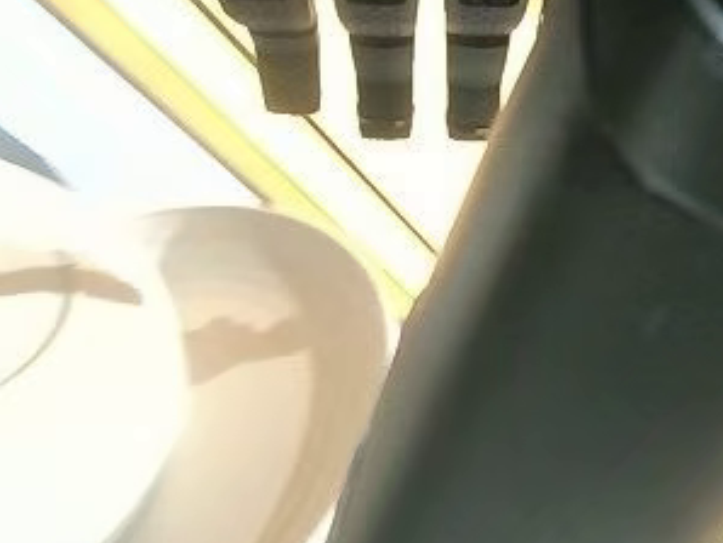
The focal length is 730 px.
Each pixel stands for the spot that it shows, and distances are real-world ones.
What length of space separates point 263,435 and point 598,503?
20.6cm

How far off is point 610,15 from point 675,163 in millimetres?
12

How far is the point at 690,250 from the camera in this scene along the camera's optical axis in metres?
0.055

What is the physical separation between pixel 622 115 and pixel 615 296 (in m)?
0.015

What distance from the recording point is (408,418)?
3.14 inches

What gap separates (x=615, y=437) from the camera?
67 millimetres

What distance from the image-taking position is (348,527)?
9.7cm

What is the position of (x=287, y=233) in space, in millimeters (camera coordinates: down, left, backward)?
(-16, 29, -316)

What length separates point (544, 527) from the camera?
0.076 meters

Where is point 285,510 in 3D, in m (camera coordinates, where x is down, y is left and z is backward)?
(0.073, 0.022, -0.246)

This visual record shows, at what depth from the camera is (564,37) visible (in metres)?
0.057

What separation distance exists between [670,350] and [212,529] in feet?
0.678

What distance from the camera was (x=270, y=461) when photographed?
0.262 metres

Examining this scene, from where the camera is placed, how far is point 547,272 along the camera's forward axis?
0.061 meters

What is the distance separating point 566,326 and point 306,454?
0.211 meters

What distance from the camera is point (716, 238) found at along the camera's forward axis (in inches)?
2.10

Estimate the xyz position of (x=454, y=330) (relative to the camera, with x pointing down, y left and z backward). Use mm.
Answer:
(6, -9, -70)
